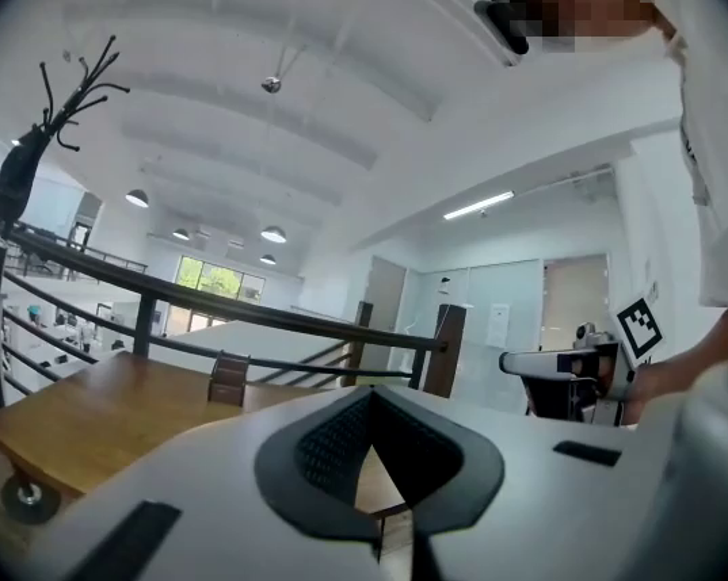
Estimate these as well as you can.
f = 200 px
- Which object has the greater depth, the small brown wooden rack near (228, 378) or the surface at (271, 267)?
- Depth comparison of the small brown wooden rack near (228, 378) and the surface at (271, 267): the farther is the surface at (271, 267).
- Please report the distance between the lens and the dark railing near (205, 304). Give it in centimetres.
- The estimated depth of the dark railing near (205, 304) from the camera is 70.0cm.
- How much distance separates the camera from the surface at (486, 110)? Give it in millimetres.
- From the lens, the surface at (486, 110) is about 1267mm away.
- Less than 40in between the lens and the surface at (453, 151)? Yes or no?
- No.
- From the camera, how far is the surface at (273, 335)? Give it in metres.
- From the viewpoint of this photo, the surface at (273, 335) is 2.245m away.
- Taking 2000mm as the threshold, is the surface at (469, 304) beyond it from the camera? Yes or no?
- Yes.
